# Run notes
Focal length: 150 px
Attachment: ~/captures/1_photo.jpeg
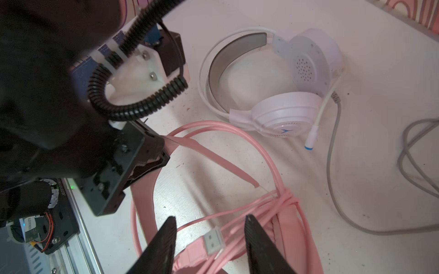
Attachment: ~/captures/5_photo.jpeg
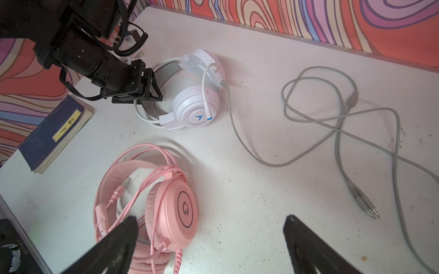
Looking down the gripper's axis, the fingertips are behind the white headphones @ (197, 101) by 8 inches.
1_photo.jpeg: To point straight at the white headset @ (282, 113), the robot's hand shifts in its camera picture up.
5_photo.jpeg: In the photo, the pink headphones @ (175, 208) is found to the left of the gripper.
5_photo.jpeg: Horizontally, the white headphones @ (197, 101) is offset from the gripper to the left.
